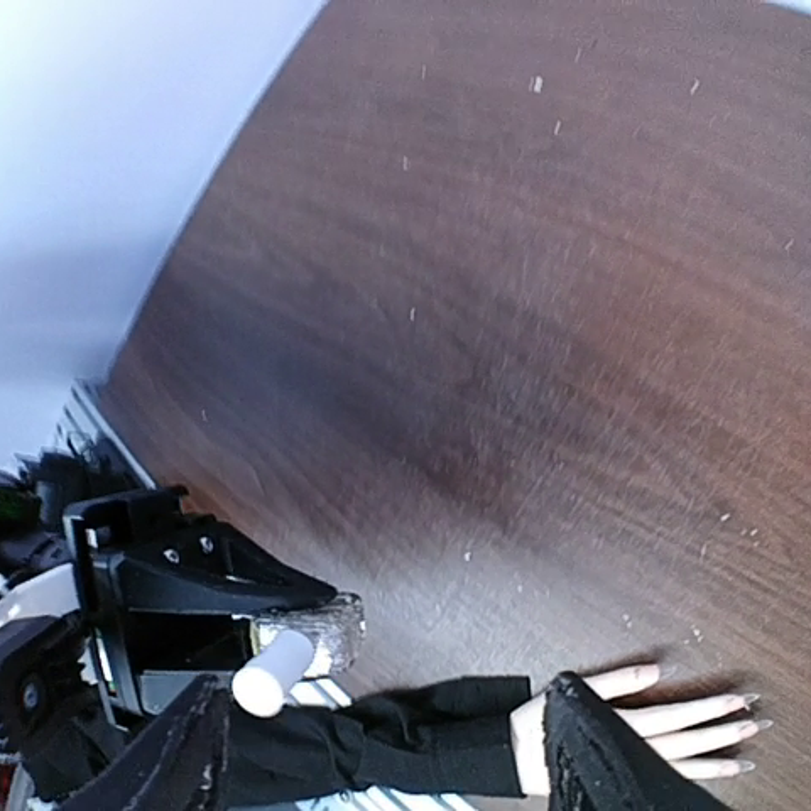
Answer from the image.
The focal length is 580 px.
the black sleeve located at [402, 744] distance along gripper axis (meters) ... 0.157
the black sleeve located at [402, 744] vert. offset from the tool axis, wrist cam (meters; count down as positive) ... +0.262
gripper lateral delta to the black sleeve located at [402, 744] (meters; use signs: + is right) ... +0.016
